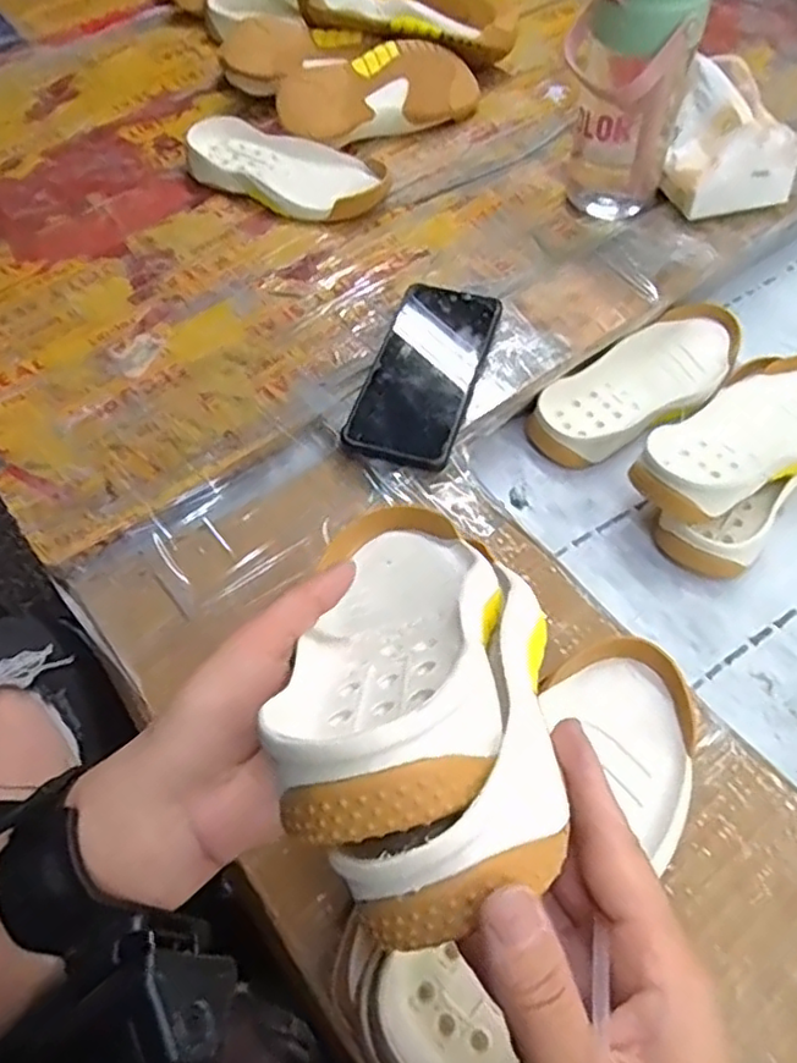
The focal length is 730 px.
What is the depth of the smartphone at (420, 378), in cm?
55.0
